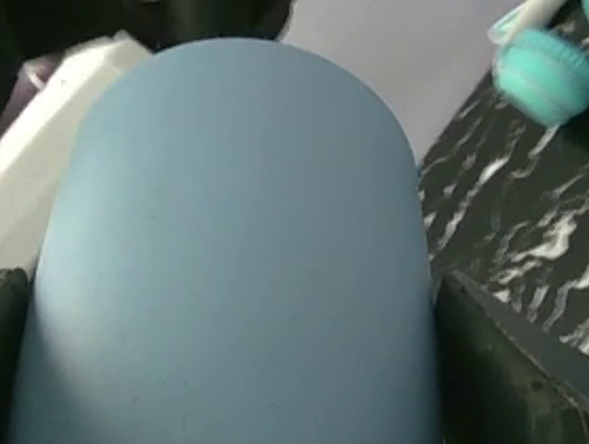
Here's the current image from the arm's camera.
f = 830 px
Given pixel [533, 43] and pixel [328, 252], return the one farther from the camera.
Pixel [533, 43].
